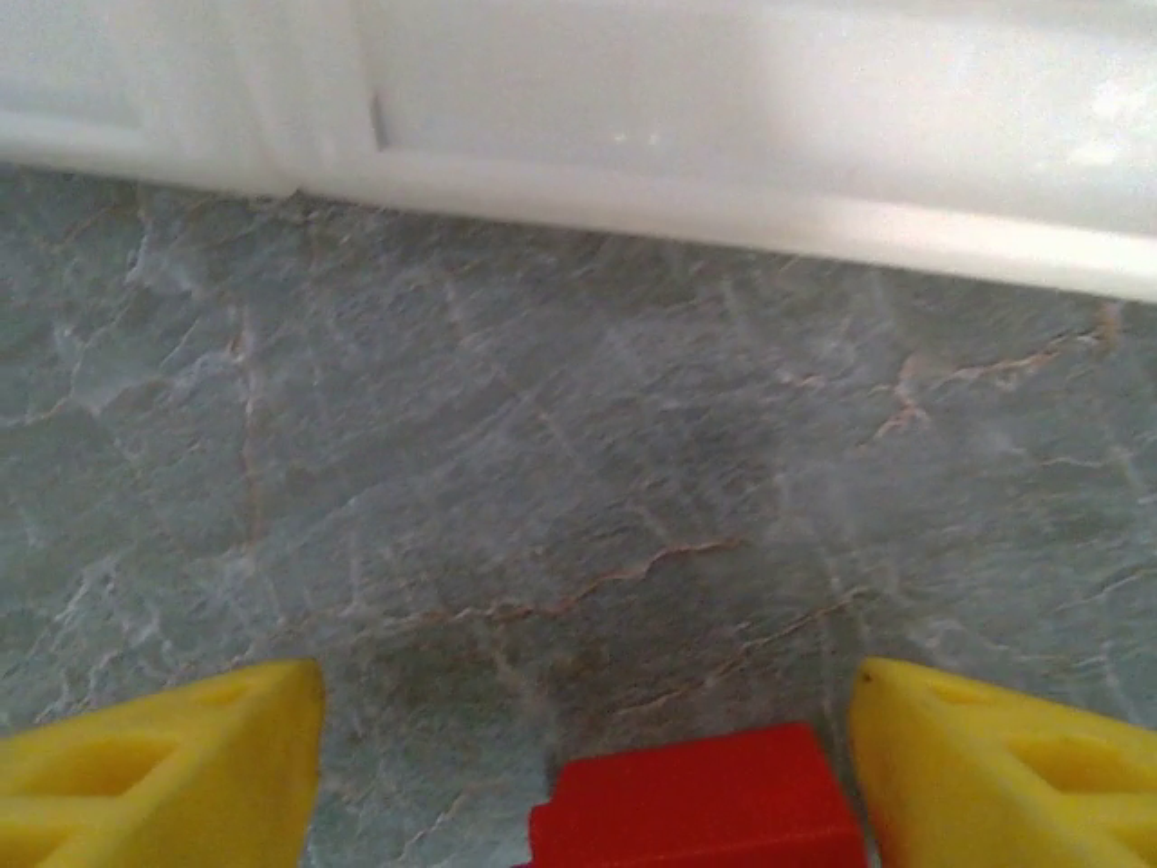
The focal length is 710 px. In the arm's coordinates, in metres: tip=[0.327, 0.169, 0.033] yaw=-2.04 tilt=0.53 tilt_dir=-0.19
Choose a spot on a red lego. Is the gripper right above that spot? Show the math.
Red lego: at (695, 820)
Where the gripper would land: (606, 657)
Offset right in the picture ≈ 0.014 m
Offset up in the picture ≈ -0.015 m
Picture right, in the arm's axes = (cos(yaw), sin(yaw)) = (cos(-2.04), sin(-2.04)) = (-0.452, -0.892)
Picture up, in the arm's axes = (-sin(yaw), cos(yaw)) = (0.892, -0.452)
Move = offset right × picture right + offset up × picture up = 0.014 × (-0.452, -0.892) + (-0.015) × (0.892, -0.452) = (-0.020, -0.006) m
New position = tip + move = (0.327, 0.169) + (-0.020, -0.006) = (0.307, 0.163) m
Length of the move = √((-0.020)² + (-0.006)²) = 0.021 m
Lined up (within 0.02 m)? 0.021 ≥ 0.02, so no
